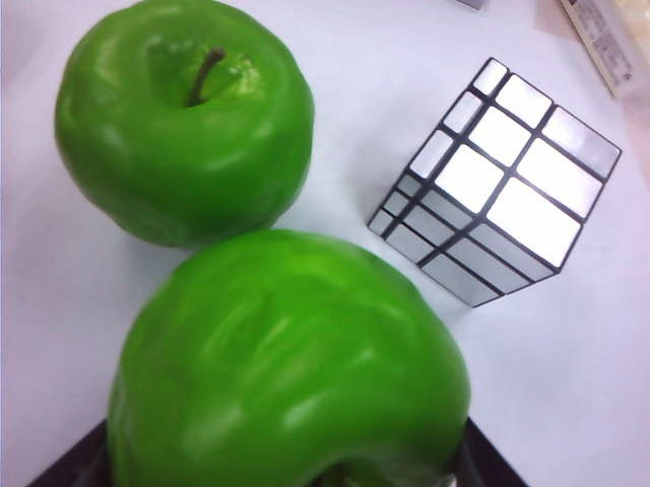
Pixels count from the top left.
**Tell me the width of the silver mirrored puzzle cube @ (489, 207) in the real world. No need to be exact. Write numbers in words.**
two inches

